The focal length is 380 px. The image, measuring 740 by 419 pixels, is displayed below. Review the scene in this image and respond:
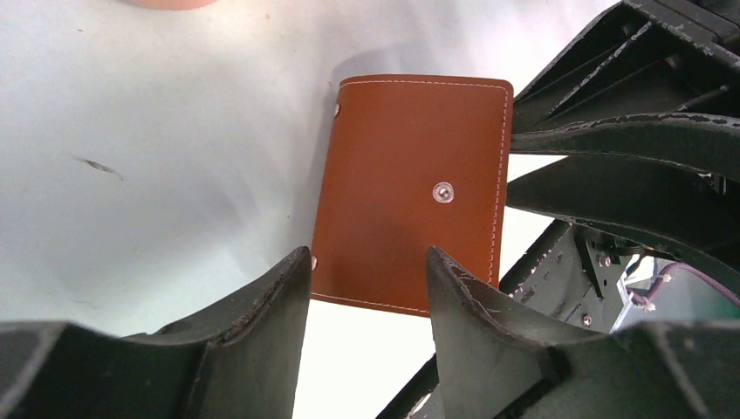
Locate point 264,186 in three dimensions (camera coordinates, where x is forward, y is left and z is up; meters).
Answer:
(0.167, 0.048, 0.011)

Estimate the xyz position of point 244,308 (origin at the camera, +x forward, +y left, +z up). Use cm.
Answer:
(8.5, 2.9, -2.2)

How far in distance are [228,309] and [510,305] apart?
66 millimetres

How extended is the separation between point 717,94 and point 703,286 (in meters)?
0.552

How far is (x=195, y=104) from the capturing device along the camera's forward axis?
0.152 m

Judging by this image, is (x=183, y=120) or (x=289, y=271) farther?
(x=183, y=120)

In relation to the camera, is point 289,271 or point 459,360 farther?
point 289,271

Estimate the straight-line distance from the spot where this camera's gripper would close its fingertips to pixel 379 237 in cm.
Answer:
1.3

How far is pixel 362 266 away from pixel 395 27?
0.462 feet

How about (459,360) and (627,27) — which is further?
(627,27)

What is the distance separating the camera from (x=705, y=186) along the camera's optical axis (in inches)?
5.92

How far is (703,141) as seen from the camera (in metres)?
0.103

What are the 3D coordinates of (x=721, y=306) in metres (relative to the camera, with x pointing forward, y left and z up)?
(0.553, -0.519, -0.142)

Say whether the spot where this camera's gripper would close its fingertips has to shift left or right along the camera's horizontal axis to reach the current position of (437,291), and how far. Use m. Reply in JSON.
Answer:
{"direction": "right", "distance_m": 0.022}

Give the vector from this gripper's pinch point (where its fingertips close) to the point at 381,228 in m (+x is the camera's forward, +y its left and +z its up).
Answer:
(0.010, -0.006, 0.010)

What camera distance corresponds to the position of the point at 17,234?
12.0 cm

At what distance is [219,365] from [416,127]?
0.128 metres

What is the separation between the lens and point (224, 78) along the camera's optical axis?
158 mm

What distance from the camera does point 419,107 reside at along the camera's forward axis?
0.164 metres

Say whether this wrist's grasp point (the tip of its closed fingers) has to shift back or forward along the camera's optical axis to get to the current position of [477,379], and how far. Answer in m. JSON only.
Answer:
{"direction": "back", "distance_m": 0.074}

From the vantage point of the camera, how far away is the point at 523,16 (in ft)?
0.949

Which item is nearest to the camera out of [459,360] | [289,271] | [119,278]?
[459,360]

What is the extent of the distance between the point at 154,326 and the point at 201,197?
0.170 ft

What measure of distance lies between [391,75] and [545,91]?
0.068 meters

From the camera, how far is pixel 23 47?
122mm

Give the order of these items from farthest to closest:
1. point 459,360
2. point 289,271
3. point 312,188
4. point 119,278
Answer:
1. point 312,188
2. point 119,278
3. point 289,271
4. point 459,360

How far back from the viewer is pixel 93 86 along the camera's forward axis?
0.434 ft
